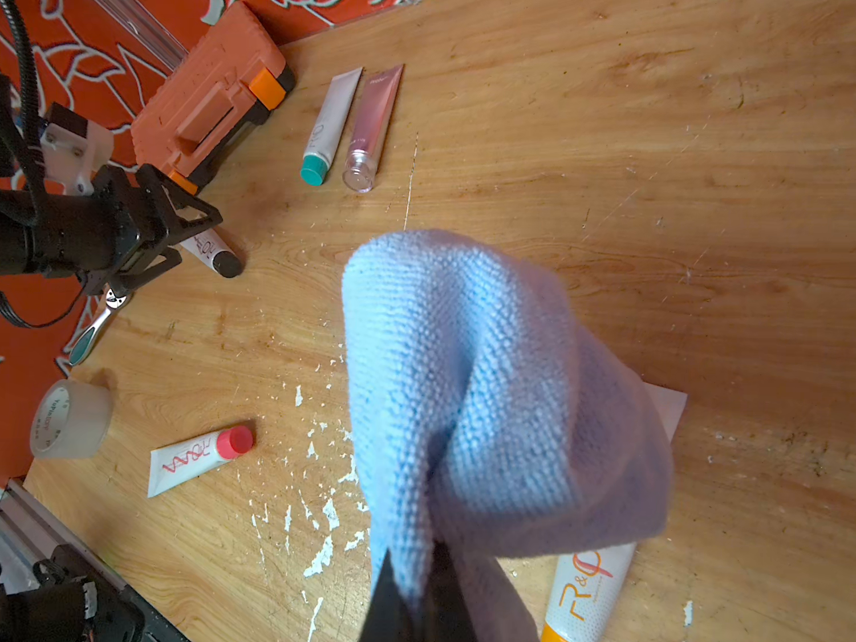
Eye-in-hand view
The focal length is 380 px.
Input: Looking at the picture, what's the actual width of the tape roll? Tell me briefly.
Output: The tape roll measures 10.1 cm across.
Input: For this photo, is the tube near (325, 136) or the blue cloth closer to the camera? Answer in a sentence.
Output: Of the tube near (325, 136) and the blue cloth, the shallower in depth is the blue cloth.
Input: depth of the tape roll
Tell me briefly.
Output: The tape roll sits 48.6 cm from the camera.
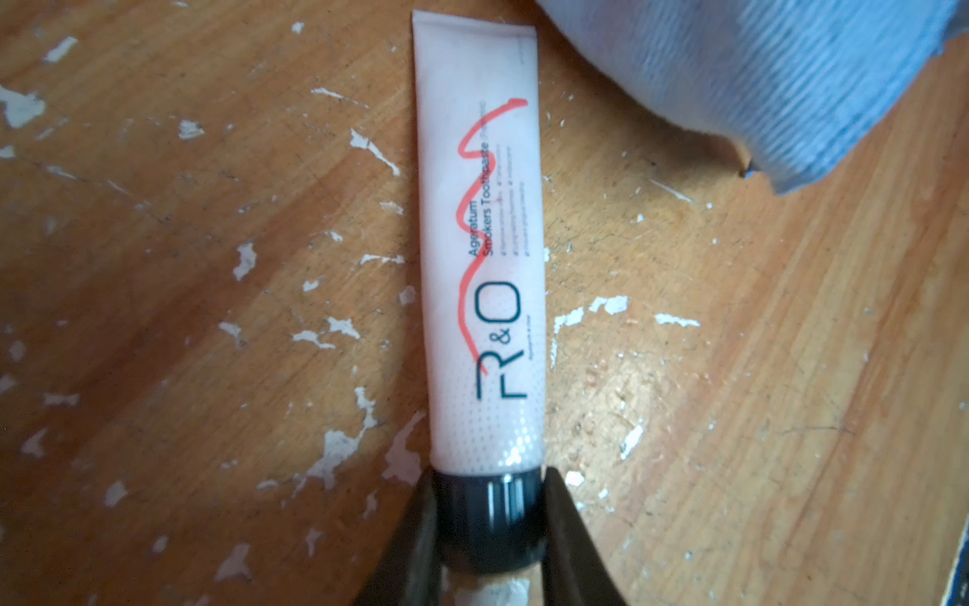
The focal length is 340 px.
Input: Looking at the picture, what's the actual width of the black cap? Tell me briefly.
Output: The black cap measures 2.3 cm across.
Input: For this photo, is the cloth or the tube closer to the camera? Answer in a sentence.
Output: Of the cloth and the tube, the shallower in depth is the cloth.
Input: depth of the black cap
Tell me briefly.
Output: The black cap sits 7.9 cm from the camera.
